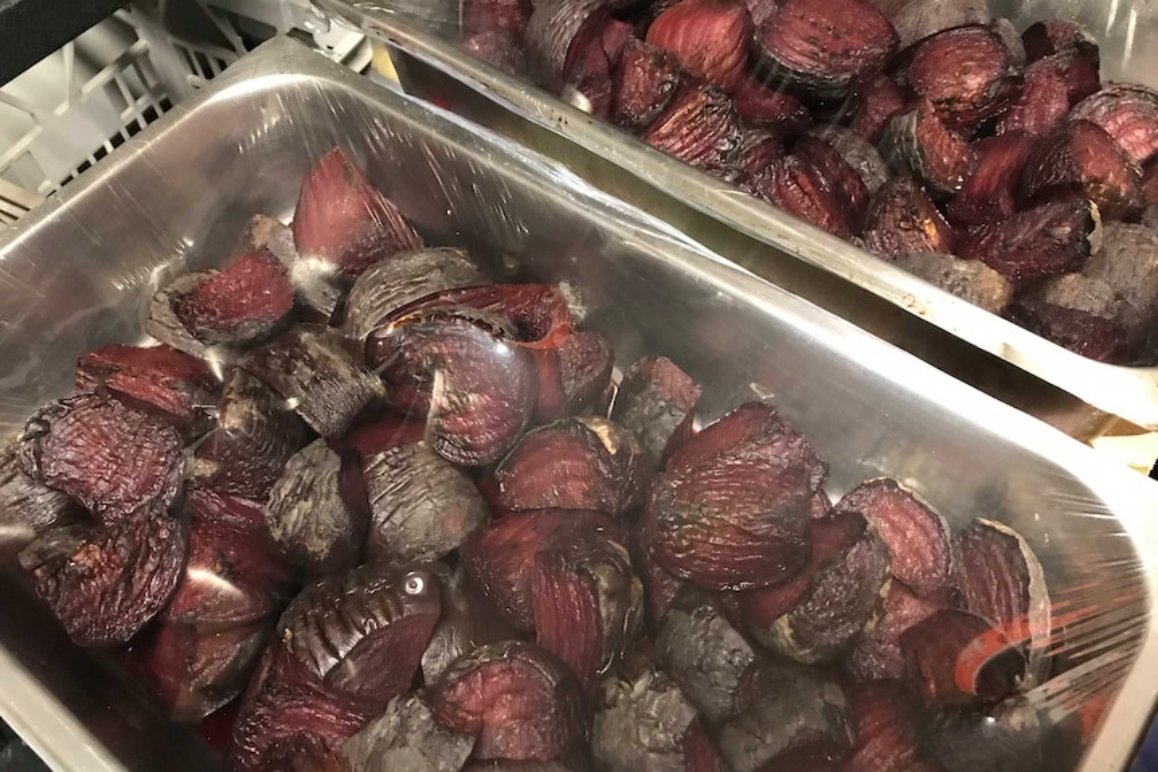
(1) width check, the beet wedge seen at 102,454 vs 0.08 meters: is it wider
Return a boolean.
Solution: False
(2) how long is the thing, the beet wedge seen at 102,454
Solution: About 0.051 meters
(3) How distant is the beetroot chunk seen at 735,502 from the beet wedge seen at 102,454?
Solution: About 0.197 meters
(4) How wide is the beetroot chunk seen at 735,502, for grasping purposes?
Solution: About 0.053 meters
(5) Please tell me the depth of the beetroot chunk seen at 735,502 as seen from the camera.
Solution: About 0.364 meters
